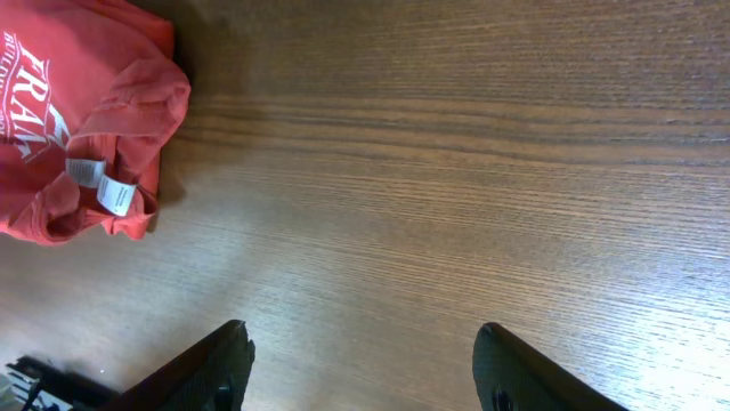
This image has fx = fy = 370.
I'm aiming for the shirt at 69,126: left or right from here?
Confirmed: left.
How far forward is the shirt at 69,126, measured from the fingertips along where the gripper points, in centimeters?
Estimated 21.0 cm.
